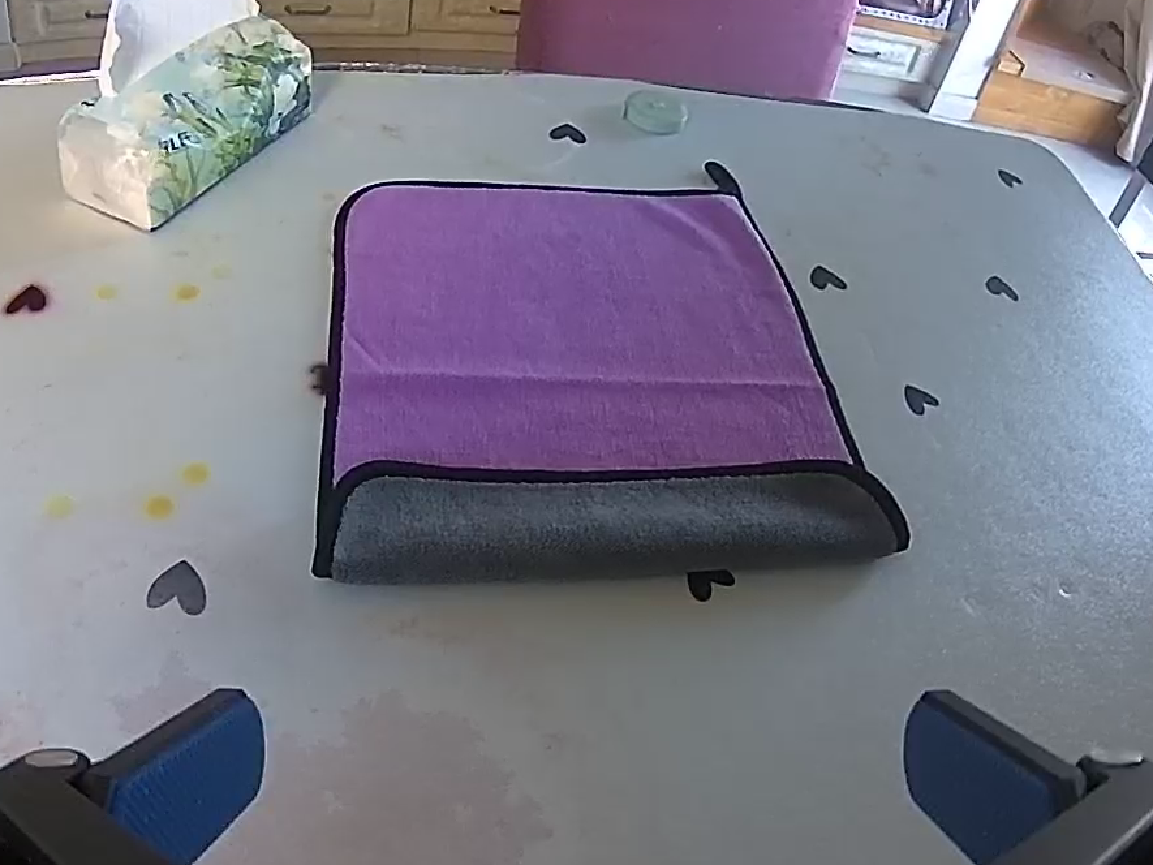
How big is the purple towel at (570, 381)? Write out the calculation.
Actual size ≈ 28.6 cm
Endpoints: (330, 381), (826, 381)
Size in pixels = 826 − 330 = 496 px
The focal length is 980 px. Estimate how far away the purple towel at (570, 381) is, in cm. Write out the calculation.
Depth = focal length × actual size ÷ size in pixels = 980 × 28.6 ÷ 496 = 56.5 cm
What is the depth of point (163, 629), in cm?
39.5
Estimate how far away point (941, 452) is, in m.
0.554
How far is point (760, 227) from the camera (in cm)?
66.4
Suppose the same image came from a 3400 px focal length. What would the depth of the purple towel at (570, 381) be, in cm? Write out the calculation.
Depth = focal length × actual size ÷ size in pixels = 3400 × 28.6 ÷ 496 = 196.0 cm
